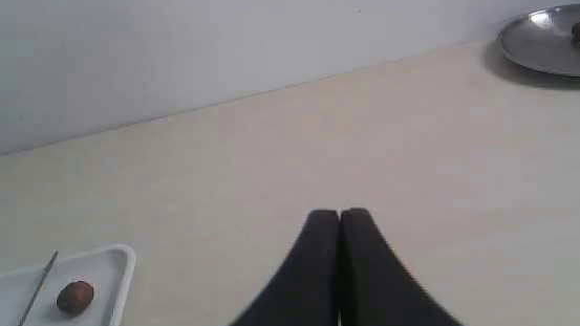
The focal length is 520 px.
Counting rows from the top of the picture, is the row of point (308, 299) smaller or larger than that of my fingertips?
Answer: larger
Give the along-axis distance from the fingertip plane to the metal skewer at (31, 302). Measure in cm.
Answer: about 22.5 cm
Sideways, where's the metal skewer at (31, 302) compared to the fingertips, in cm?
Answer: left 23.1 cm
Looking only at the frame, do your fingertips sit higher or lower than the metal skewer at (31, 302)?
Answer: higher
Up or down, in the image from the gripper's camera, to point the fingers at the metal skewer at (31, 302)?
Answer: down
